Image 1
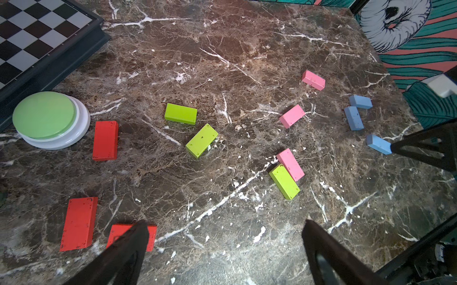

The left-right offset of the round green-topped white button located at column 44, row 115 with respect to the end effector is 26.3 cm left.
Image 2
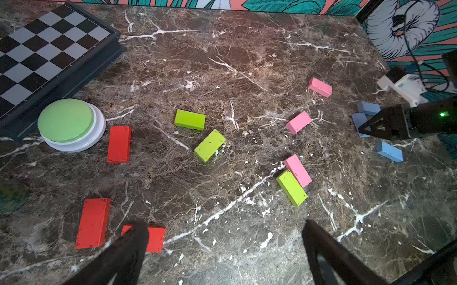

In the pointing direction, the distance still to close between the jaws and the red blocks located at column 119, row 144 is 17.8 cm.
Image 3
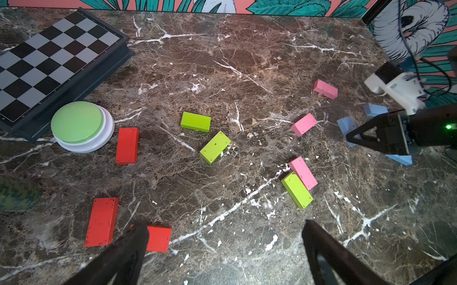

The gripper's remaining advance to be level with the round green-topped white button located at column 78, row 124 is 18.1 cm.
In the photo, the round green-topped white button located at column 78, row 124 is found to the left of the gripper.
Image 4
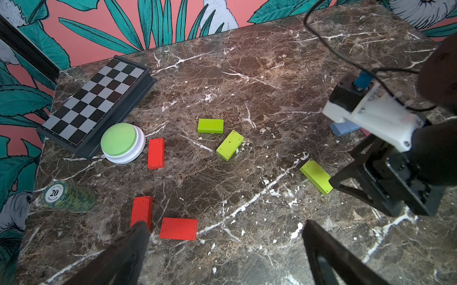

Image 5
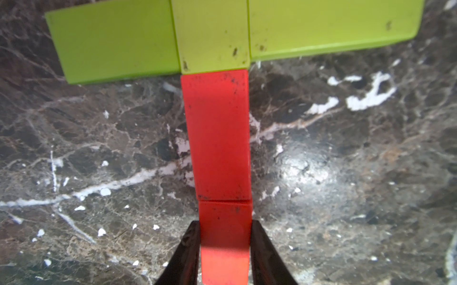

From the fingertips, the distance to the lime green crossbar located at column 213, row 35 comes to 9.5 cm.
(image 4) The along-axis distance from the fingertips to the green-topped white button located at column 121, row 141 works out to 23.0 cm.
